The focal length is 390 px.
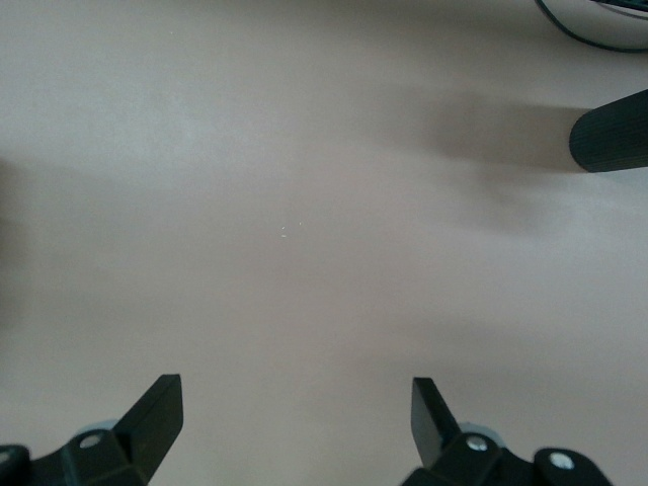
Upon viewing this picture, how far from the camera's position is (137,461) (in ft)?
0.385

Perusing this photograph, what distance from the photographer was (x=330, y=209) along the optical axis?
0.602 metres

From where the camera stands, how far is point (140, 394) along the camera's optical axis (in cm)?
63.0

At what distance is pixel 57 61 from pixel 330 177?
0.444 metres

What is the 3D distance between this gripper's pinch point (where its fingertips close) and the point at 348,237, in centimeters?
45.0

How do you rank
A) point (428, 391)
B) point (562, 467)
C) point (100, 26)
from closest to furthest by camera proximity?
point (562, 467)
point (428, 391)
point (100, 26)

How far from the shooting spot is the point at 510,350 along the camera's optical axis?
0.623m

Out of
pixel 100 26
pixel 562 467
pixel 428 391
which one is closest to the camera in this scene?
pixel 562 467

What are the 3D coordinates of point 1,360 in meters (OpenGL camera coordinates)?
(-0.522, -0.187, -0.624)

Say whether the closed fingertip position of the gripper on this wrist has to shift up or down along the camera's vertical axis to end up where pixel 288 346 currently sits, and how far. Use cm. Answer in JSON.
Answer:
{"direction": "down", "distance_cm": 10.3}

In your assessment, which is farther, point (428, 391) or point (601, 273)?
point (601, 273)

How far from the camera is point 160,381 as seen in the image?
148mm

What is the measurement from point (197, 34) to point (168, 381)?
0.582 m

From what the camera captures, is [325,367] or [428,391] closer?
[428,391]

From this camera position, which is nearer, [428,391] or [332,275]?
[428,391]

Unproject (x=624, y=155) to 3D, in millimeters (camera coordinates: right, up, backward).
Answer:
(366, 110, -478)

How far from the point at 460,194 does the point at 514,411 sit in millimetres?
364

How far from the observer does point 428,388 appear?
135 mm

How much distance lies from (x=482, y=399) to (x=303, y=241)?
38.6 centimetres

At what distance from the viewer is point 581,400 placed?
631mm

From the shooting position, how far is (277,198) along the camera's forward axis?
0.601m

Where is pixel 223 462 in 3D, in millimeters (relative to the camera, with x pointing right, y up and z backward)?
(-170, -359, -641)

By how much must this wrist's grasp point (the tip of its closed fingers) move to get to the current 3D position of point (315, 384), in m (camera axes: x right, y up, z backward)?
(-0.007, -0.165, -0.464)

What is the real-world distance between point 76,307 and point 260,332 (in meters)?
0.295

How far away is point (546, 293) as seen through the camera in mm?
615

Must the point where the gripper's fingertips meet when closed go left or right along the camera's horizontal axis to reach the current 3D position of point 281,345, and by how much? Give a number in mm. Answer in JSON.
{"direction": "left", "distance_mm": 60}

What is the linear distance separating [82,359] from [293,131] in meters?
0.495
